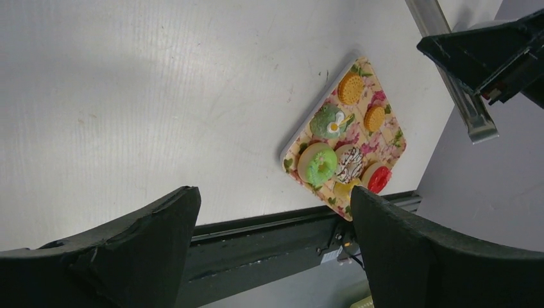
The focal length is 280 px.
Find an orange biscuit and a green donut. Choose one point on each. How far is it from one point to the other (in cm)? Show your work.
Orange biscuit: pixel (350, 86), depth ≈ 42.8 cm
Green donut: pixel (318, 160), depth ≈ 42.4 cm
Gap across the image ≈ 12.5 cm
Depth gap = 42.8 - 42.4 = 0.4 cm
Total distance = sqrt(gap across the image^2 + depth gap^2) = sqrt(12.5^2 + 0.4^2) = 12.5 cm
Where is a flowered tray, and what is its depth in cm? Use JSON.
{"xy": [382, 144], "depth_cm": 57.5}
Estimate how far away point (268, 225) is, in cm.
48.8
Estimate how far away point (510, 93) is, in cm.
25.4
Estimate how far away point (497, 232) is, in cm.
71.1
